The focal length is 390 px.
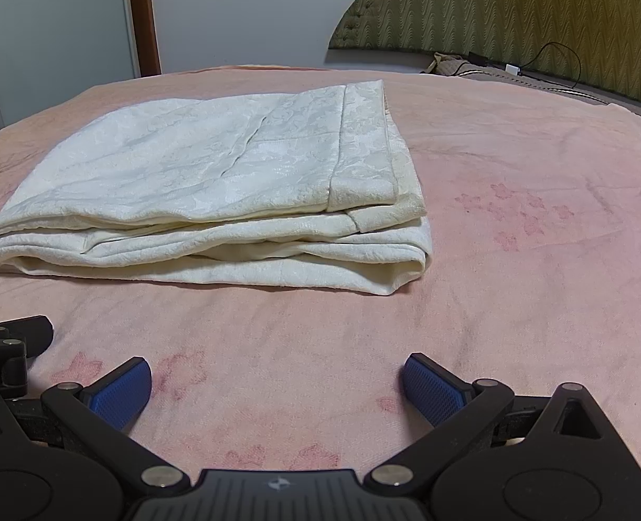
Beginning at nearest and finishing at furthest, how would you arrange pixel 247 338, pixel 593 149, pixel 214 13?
pixel 247 338
pixel 593 149
pixel 214 13

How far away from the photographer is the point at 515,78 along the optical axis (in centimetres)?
115.5

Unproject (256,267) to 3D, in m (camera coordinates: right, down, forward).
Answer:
(-0.033, 0.004, 0.201)

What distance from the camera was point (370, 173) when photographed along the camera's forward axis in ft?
0.747

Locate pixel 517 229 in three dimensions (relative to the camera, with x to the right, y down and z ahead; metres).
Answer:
(0.138, -0.023, 0.249)

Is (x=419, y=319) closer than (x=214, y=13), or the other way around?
(x=419, y=319)

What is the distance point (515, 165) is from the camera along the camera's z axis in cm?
33.6

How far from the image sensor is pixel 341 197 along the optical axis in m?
0.206

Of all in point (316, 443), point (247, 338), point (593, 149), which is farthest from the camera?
point (593, 149)

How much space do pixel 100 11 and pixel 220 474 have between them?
178.2 cm

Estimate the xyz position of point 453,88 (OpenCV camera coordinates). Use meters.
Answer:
(0.229, -0.288, 0.589)

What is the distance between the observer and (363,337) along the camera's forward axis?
0.176m

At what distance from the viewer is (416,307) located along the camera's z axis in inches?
7.59

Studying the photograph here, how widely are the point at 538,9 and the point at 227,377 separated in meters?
1.681

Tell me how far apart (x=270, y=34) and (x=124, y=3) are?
2.201ft

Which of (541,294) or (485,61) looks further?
(485,61)

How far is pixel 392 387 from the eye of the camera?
15.4 cm

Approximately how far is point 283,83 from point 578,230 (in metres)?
0.461

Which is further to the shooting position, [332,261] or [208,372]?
[332,261]

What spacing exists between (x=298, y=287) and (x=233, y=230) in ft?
0.148

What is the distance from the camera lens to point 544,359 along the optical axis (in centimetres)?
16.3

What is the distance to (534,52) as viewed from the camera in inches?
48.36

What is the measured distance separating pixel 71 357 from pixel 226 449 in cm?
9.1
